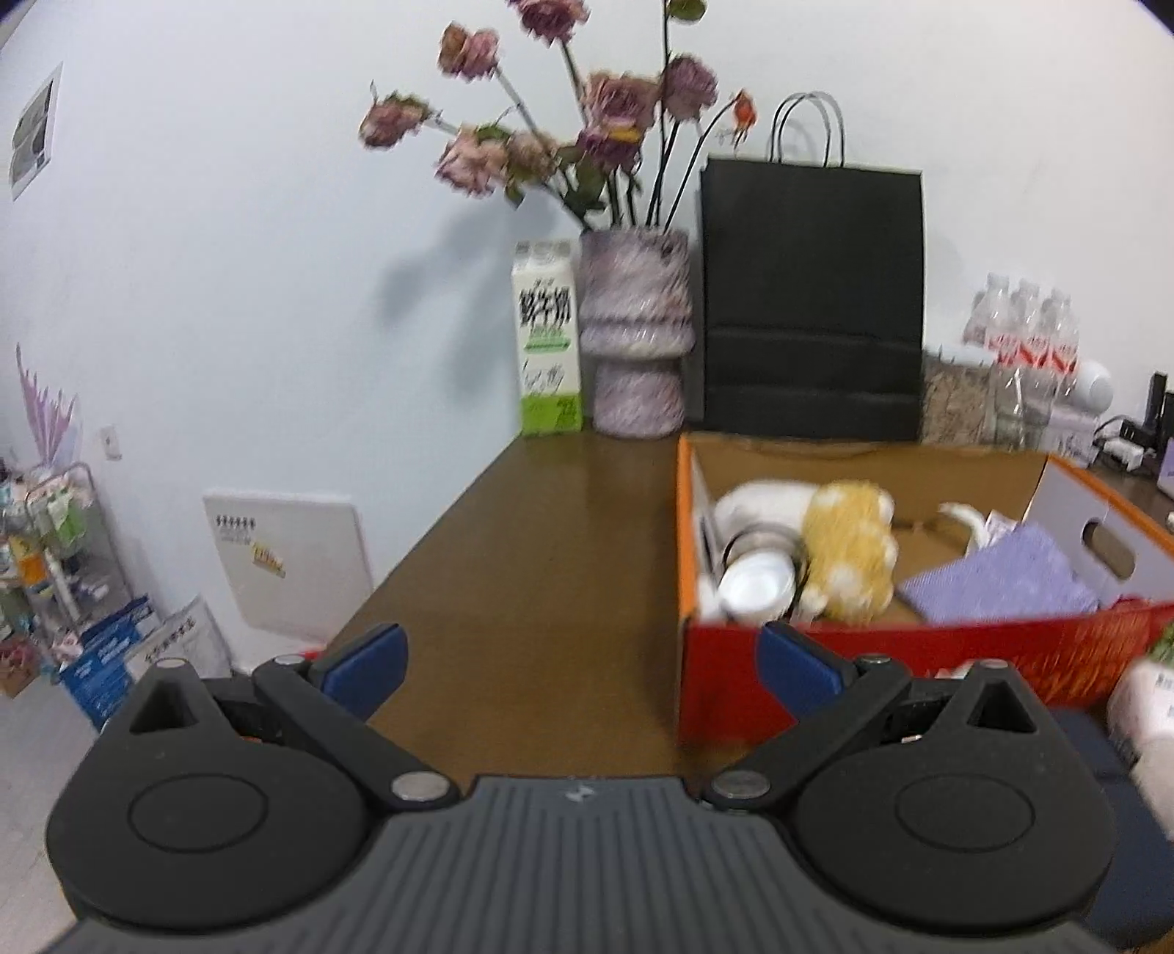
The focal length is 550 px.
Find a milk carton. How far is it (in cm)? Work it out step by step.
Location: (547, 337)
Opposite edges: (517, 339), (578, 336)
Size in the image = sqrt((578 - 517)^2 + (339 - 336)^2) = 61 px
True size: about 7.2 cm
Depth = focal length * true size / size in the image = 550 * 7.2 / 61 = 64.9 cm
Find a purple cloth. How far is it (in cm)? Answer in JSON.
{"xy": [1006, 579], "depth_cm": 27.6}
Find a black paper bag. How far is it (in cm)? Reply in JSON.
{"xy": [809, 301], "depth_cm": 54.2}
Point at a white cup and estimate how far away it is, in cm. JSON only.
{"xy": [760, 582], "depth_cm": 28.0}
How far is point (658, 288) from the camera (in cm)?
56.3
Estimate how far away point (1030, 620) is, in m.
0.161
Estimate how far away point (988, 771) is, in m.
0.050
